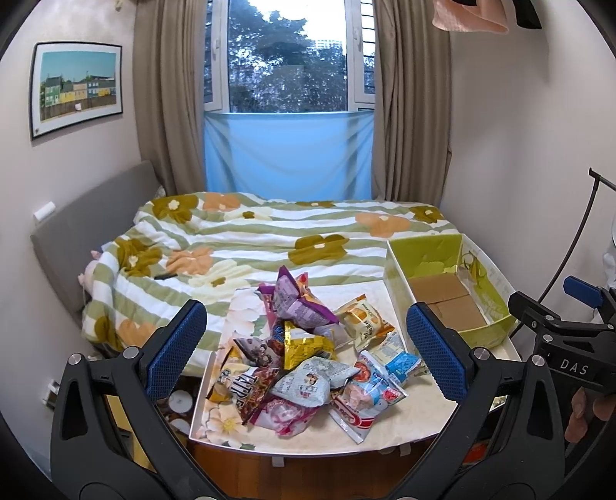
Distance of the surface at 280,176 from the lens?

The depth is 165.8 cm.

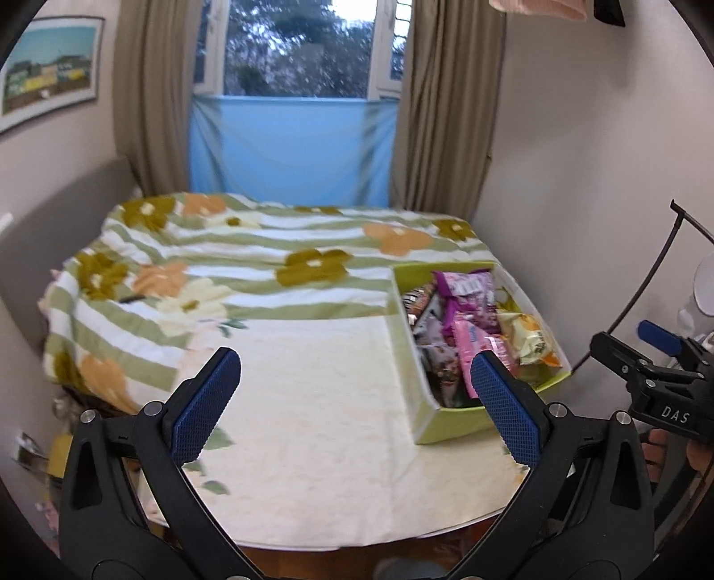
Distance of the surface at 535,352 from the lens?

The depth is 35.6 cm.

